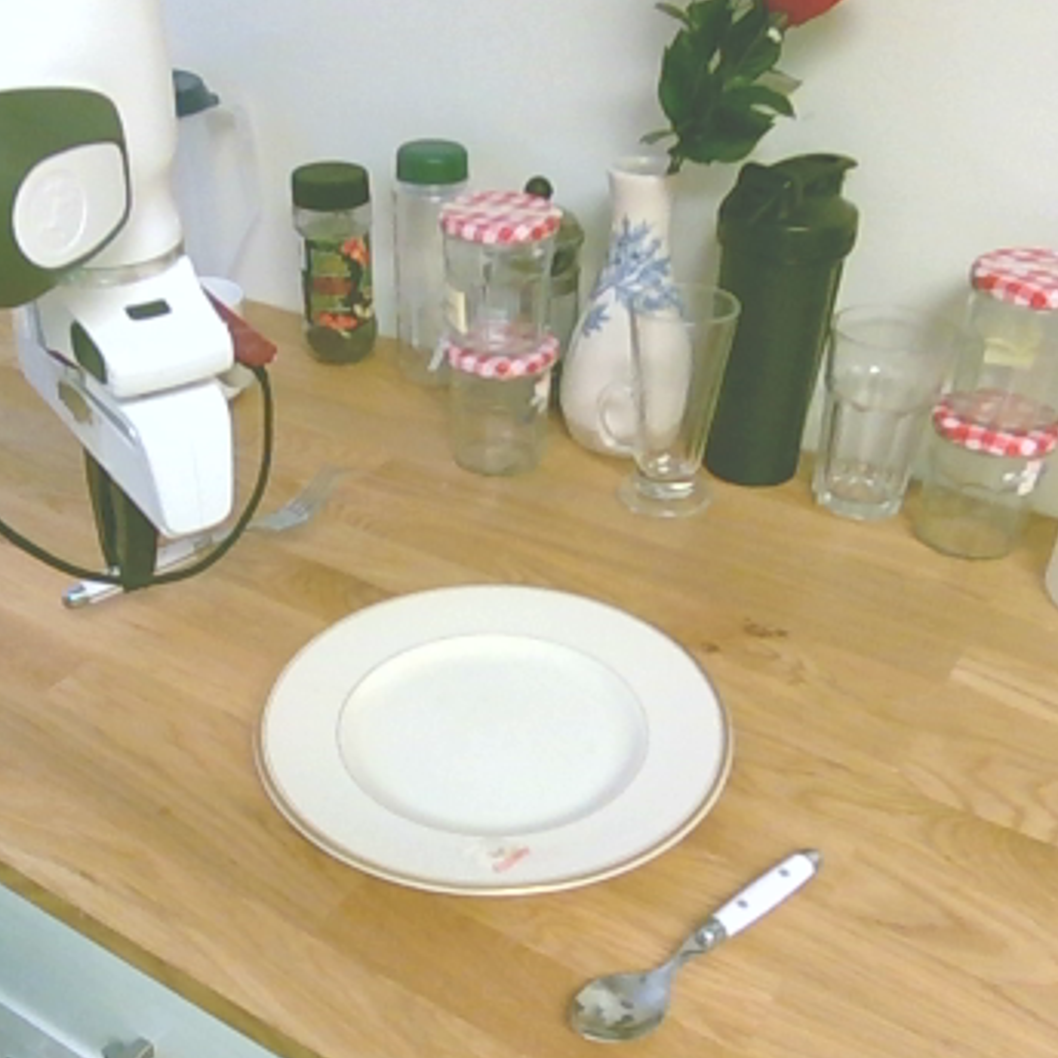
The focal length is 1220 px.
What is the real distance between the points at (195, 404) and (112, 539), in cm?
15.9
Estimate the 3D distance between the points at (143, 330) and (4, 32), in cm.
13.6
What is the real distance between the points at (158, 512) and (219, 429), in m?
0.054
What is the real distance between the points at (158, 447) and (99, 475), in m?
0.126
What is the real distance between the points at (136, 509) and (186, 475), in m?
0.105
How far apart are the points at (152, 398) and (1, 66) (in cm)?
15.6
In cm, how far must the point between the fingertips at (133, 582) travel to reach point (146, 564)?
2.3
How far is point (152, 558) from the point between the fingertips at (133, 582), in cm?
2.8
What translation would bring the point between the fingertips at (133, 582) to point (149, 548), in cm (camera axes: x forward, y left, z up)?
-2.6, -1.6, 1.8
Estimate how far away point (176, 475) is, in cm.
60.3
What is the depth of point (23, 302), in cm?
51.1
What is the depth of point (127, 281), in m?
0.586
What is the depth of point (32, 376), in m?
0.715
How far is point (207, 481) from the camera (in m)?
0.616
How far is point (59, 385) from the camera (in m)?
0.680
